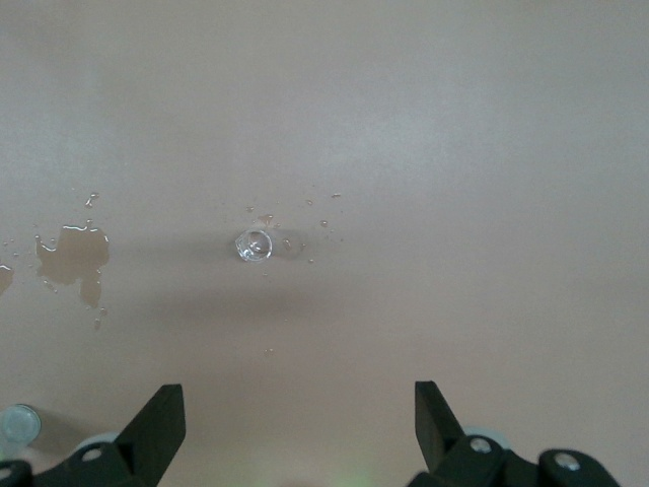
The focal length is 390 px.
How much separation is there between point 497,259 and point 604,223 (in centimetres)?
18.5

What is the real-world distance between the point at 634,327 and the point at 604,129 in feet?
1.113

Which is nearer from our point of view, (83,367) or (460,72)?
(460,72)

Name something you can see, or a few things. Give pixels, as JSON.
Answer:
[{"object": "glass", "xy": [254, 246]}]

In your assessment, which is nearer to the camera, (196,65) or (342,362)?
(196,65)

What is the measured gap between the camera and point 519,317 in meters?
0.661

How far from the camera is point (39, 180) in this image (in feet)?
2.019

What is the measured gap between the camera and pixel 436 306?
656 mm

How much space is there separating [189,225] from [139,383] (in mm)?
290

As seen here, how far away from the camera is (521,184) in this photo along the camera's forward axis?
0.627 m

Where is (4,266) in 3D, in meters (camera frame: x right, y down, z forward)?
(-0.528, 0.035, 0.636)

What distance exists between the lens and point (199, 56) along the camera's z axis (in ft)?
1.935

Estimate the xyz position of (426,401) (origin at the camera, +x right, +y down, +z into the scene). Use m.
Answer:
(0.036, 0.057, 0.143)

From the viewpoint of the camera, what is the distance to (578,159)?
623 millimetres

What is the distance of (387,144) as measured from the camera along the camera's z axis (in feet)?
2.017

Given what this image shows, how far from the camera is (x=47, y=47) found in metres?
0.585

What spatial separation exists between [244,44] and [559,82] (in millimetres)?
488

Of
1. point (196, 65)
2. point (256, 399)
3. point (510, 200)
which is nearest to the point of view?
point (196, 65)
